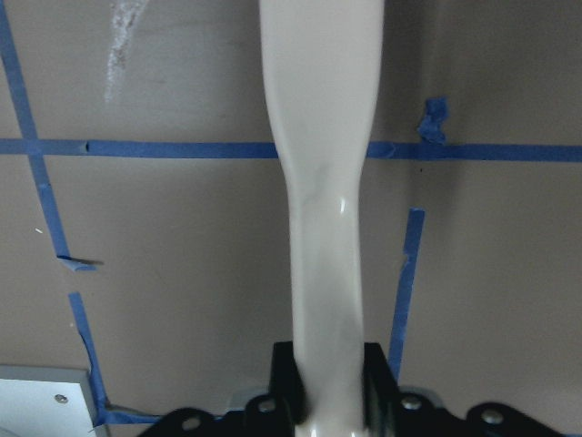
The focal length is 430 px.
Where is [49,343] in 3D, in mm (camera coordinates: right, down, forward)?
(-195, 98, 333)

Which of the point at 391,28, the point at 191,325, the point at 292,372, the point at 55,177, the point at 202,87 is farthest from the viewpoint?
the point at 191,325

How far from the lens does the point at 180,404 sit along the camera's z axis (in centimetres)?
35.2

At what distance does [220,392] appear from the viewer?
13.48 inches

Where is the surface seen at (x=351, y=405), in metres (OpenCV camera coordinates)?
(0.017, 0.061, 0.138)

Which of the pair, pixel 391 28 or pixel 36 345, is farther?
pixel 36 345

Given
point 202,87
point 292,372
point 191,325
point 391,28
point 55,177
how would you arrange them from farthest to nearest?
point 191,325 > point 55,177 > point 202,87 > point 391,28 > point 292,372

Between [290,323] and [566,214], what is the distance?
0.19m

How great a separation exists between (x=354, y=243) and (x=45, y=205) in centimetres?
22.7

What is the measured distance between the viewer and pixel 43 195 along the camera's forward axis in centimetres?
27.2

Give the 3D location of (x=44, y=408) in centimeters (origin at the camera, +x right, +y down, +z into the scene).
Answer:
(-20.6, 15.4, 34.2)

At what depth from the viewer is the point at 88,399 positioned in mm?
340

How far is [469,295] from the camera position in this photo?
28.5 cm

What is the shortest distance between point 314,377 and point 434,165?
151 millimetres

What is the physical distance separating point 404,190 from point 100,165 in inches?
7.28

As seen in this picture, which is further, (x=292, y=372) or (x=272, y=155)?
(x=272, y=155)

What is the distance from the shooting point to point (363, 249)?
27.8cm

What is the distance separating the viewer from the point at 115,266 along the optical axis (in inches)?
11.74

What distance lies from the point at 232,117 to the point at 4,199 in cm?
16.3

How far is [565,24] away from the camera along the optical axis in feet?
0.69

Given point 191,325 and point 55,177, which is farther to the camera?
point 191,325

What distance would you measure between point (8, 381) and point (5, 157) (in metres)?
0.19

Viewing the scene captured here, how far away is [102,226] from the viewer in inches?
11.14
